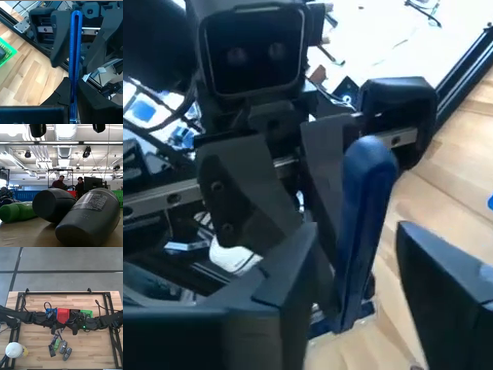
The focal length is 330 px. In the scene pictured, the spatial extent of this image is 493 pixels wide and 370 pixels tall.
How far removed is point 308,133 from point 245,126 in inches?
1.36

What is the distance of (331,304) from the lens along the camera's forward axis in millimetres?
116

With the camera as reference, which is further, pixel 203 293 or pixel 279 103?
pixel 203 293

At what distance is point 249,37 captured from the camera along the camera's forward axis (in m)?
0.146

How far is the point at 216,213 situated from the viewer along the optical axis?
0.495 feet

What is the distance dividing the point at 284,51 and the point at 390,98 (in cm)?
5.8

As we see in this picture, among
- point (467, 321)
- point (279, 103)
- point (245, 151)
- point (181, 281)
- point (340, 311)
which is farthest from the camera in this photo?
point (181, 281)

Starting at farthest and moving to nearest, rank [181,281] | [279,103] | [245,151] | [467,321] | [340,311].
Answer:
1. [181,281]
2. [279,103]
3. [245,151]
4. [340,311]
5. [467,321]

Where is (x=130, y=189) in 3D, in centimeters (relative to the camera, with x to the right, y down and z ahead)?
(-7.9, 0.2, 15.5)

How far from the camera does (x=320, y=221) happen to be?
0.459 ft

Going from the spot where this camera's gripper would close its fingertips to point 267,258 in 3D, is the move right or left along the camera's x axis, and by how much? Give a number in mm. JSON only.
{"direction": "left", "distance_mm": 28}

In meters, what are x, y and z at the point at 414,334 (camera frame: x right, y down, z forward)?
(0.133, 0.186, 0.407)

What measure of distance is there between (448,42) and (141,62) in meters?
0.705

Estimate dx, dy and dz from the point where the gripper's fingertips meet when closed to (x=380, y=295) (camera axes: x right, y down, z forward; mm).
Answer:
(89, 145, 378)

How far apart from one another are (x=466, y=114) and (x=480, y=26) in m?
0.228

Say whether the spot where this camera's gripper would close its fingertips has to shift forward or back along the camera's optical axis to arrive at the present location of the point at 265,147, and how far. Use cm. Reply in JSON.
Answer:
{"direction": "forward", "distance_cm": 3.5}

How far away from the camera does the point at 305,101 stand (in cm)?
17.2

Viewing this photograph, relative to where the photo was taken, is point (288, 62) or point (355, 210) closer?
point (355, 210)

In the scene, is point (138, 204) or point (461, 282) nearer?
point (461, 282)

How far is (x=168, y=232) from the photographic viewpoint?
0.568 feet

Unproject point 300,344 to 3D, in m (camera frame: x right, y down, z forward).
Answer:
(-0.002, 0.037, 0.077)

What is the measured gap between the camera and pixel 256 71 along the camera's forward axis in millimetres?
159

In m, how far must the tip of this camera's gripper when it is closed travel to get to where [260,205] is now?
0.046

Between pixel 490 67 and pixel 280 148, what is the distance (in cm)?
56.9

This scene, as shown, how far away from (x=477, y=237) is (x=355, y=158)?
403 millimetres

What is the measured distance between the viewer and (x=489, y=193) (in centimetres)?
43.3

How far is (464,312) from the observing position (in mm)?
63
